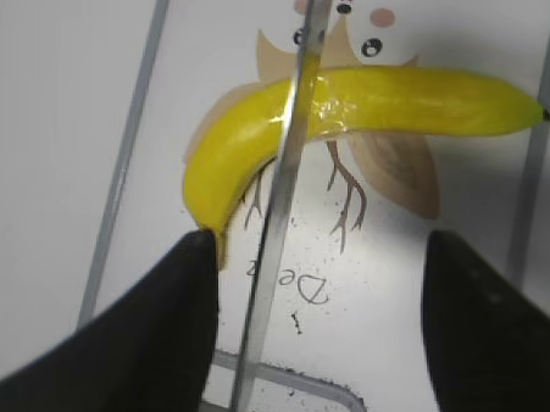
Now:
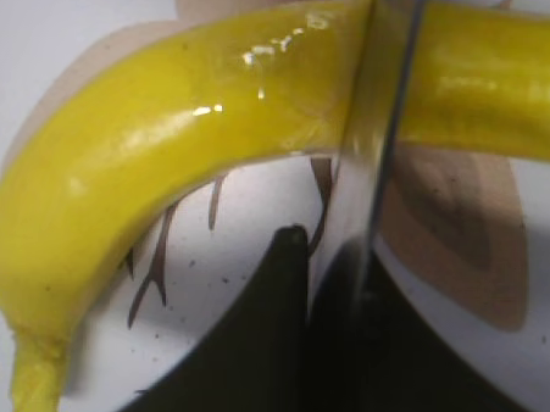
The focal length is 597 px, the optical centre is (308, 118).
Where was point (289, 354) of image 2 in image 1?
on the gripper
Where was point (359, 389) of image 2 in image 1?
on the gripper
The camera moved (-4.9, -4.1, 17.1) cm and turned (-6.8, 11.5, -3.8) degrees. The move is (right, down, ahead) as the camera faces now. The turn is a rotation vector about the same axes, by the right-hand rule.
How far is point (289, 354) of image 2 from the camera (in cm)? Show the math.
Same point in image 1: it moves with the camera, so can't triangulate
Estimated depth ~ 7.7 cm
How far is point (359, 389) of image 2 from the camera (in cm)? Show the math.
Same point in image 1: it moves with the camera, so can't triangulate
Estimated depth ~ 7.0 cm
